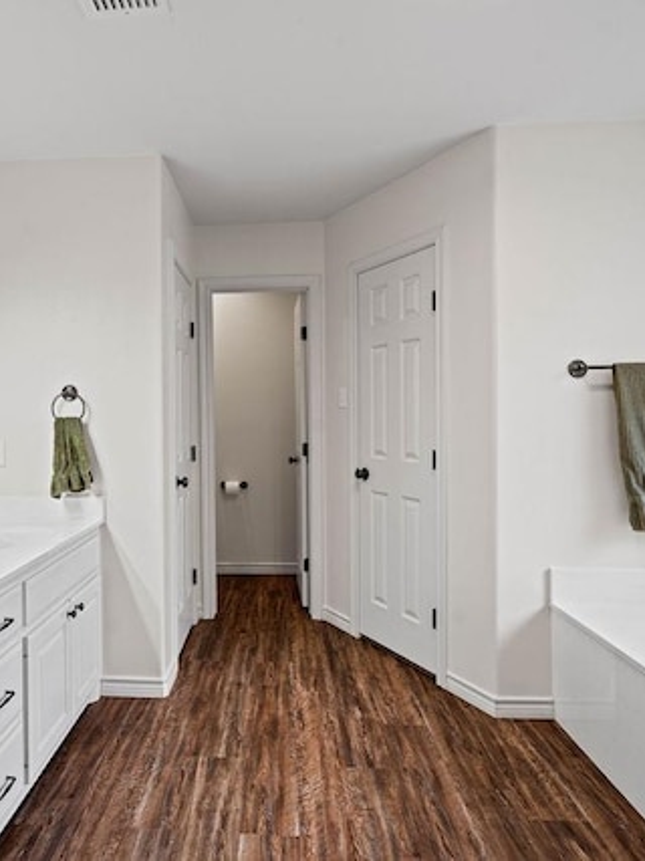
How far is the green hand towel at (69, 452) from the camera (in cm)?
247.3
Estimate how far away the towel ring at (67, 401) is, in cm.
256.6
